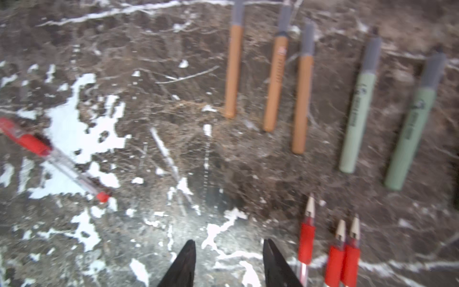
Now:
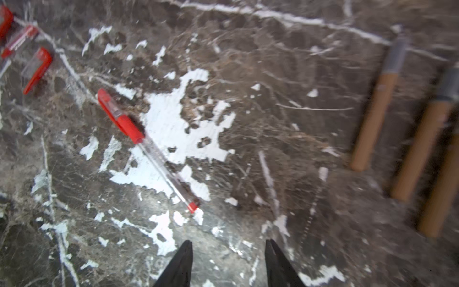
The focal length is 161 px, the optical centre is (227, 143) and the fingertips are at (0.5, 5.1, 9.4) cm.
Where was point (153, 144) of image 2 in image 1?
[61, 153]
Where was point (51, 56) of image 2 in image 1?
out of view
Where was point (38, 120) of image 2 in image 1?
out of view
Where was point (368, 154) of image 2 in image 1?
[233, 100]
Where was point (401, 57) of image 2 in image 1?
[240, 10]
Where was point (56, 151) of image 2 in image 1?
out of view
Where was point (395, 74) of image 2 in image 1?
[237, 25]
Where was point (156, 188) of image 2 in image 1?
[71, 191]
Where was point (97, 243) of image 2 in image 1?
[29, 261]
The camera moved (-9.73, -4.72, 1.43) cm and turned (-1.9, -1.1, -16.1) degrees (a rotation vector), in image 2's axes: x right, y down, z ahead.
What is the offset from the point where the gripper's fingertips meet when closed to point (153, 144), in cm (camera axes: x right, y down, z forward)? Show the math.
In image 1: (61, 153)
Lens distortion: small
Without the rotation = (61, 153) rotated by (1.9, 1.1, 16.1) degrees = (71, 102)
Parallax in x = 71 - 153 = -82 px
Pixels from centre = 71 - 227 = -156 px
Depth = (focal length * move right - pixels from centre * move ahead) / parallax = (161 * (-9.73) - (-156) * 1.43) / (-82) = (-1566.53 - (-223.08)) / (-82) = -1343.45 / (-82) = 16.4 cm
Right of the camera = (x - centre x) * depth / focal length = (153 - 227) * 16.4 / 161 = -7.5 cm
Down from the camera = (y - centre y) * depth / focal length = (144 - 143) * 16.4 / 161 = 0.1 cm
Offset = (right, down, depth) - fingertips = (-7.5, 0.1, 16.4) - (0.5, 5.1, 9.4) = (-8.0, -5.0, 7.0) cm
Between the fingers? no
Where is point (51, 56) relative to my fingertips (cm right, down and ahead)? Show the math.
In image 1: out of view, so can't triangulate
Estimated depth ≈ 18.3 cm
Right of the camera ≈ -20.0 cm
Down from the camera ≈ -9.3 cm
Offset = (right, down, depth) - fingertips = (-20.0, -9.3, 18.3) - (0.5, 5.1, 9.4) = (-20.5, -14.4, 8.9) cm
Between the fingers? no
